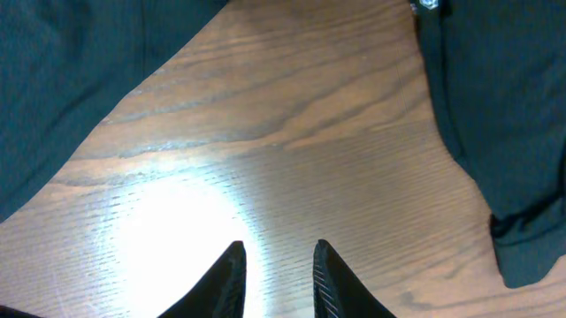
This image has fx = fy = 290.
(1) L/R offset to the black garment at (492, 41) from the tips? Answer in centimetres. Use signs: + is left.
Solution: -16.5
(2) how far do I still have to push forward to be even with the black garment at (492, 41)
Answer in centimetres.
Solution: 17.0
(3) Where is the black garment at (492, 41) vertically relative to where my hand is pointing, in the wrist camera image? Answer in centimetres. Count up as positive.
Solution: 6.2
